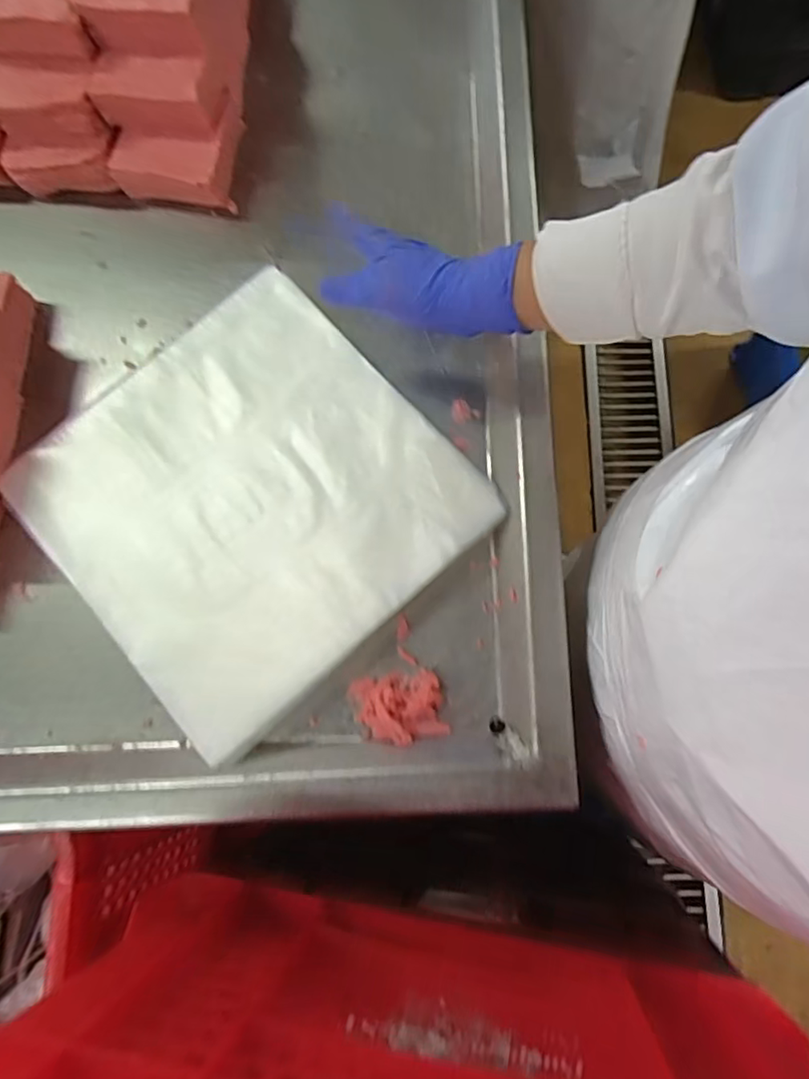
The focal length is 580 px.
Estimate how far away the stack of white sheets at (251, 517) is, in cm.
45.0
